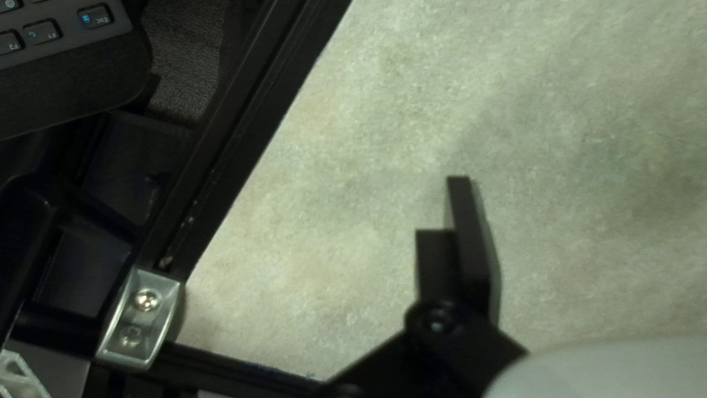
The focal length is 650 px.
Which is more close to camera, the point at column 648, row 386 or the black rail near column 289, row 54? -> point at column 648, row 386
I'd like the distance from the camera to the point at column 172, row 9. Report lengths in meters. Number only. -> 1.068
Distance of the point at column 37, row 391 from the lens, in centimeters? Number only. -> 22.5
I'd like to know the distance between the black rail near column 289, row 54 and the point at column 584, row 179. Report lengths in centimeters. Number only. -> 12.3
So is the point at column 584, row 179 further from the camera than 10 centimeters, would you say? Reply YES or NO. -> YES
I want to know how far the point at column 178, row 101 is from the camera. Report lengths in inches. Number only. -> 46.0
